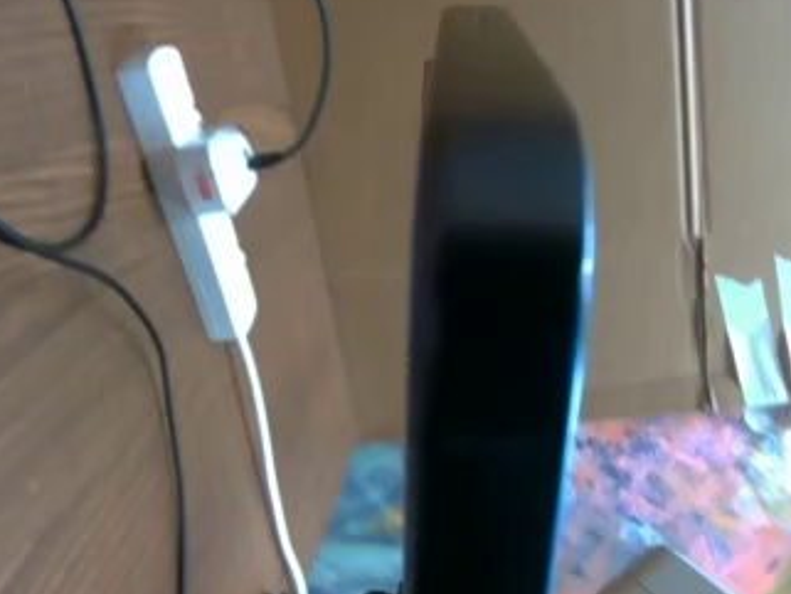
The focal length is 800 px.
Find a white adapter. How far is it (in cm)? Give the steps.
Pixel: (198, 161)
Endpoints: (162, 48), (253, 322)
Size in the image = √((253 − 162)² + (322 − 48)²) = 289 px
Actual size ≈ 20.4 cm
Distance from the camera = focal length × actual size ÷ size in the image = 800 × 20.4 ÷ 289 = 56.5 cm
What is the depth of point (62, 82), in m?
0.437
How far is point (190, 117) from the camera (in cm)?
54.5
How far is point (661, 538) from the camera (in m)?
1.071
